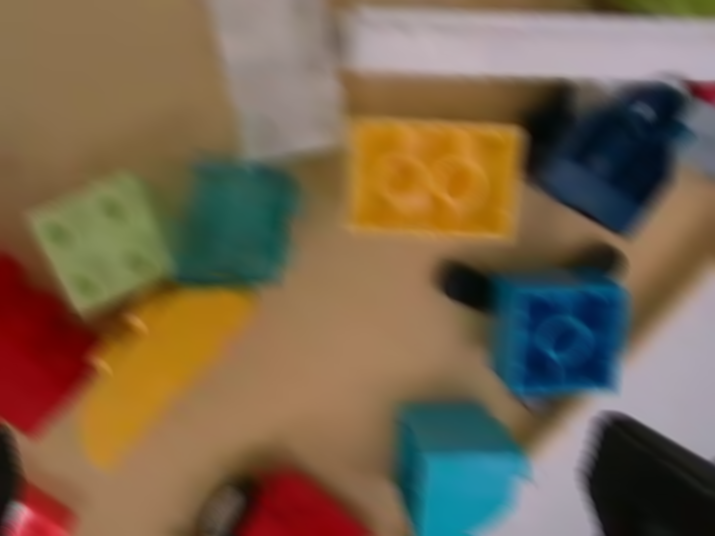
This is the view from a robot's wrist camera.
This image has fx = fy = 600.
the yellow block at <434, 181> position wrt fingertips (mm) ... 36 right, 13 up, 86 forward
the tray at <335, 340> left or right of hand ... right
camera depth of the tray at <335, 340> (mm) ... 202
